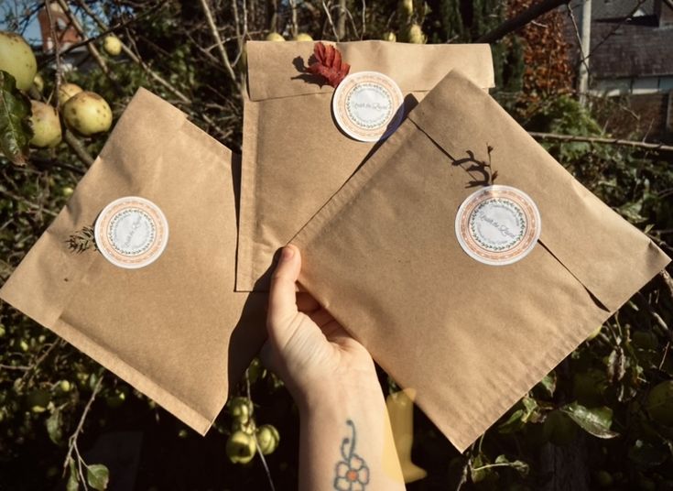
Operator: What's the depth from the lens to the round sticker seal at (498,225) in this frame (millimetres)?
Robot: 497 millimetres
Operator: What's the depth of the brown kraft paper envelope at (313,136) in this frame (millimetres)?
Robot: 535 millimetres
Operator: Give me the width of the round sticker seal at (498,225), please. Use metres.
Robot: 0.056 metres
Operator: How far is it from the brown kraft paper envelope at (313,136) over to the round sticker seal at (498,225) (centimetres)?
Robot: 15.3 centimetres
